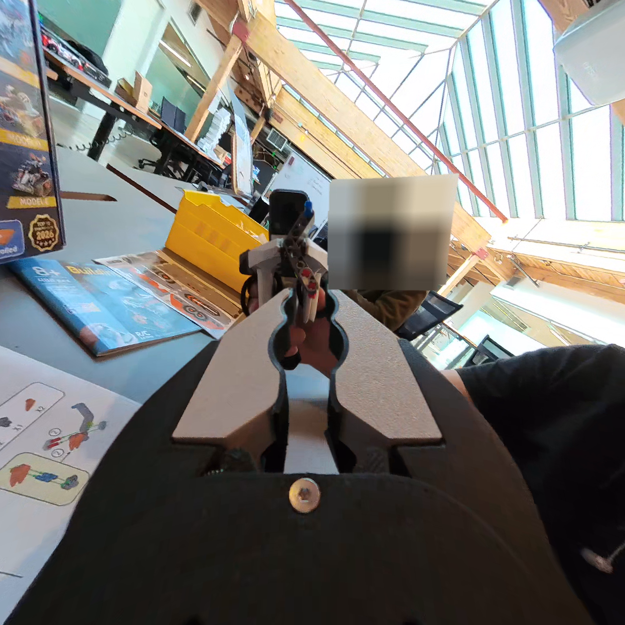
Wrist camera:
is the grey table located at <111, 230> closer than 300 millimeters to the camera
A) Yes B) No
B)

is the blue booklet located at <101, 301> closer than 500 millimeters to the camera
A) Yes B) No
A)

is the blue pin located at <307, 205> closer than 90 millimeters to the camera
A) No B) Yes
A)

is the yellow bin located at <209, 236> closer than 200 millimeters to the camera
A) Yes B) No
B)

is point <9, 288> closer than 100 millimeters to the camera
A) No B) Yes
A)

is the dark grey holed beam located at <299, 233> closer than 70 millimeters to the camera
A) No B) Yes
A)

